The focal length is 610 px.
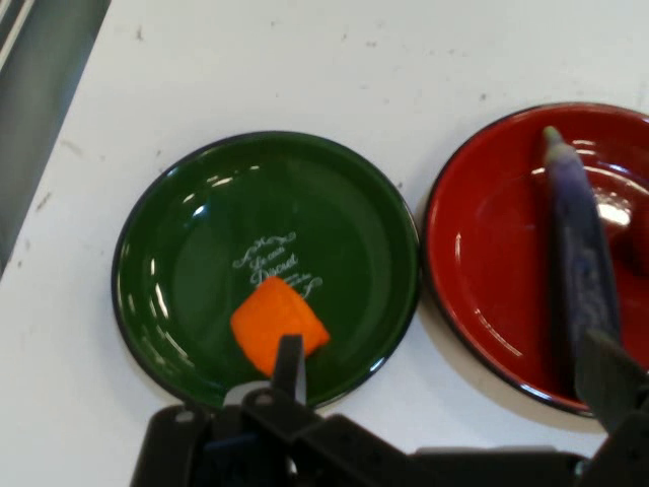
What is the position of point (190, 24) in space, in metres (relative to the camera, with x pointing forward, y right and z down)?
(0.577, -0.126, -0.204)

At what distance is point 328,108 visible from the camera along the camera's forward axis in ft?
1.742

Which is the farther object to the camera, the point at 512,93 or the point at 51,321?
the point at 512,93

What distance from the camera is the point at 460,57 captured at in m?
0.548

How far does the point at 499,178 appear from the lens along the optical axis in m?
0.489

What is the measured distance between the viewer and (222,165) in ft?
1.593

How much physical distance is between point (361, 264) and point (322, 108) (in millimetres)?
152

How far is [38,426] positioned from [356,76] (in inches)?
14.71

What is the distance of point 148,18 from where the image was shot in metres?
0.583

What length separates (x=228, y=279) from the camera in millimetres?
465

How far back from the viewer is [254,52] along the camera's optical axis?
1.836ft

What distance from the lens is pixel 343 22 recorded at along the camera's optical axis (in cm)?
57.0

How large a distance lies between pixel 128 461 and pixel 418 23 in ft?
1.432

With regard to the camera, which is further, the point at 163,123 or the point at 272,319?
the point at 163,123

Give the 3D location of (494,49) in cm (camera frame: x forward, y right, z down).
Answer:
(55.0, 15.1, -17.3)

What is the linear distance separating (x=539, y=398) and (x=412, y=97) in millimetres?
270

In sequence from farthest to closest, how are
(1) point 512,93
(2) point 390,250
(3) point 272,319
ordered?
(1) point 512,93 > (2) point 390,250 > (3) point 272,319

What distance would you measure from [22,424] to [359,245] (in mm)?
269

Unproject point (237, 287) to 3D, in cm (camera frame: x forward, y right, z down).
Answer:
(46.2, -6.6, 3.4)

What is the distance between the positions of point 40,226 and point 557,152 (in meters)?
0.405

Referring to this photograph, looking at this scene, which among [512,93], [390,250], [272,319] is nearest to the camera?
[272,319]

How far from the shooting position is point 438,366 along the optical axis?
17.10 inches

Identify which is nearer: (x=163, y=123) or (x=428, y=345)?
(x=428, y=345)
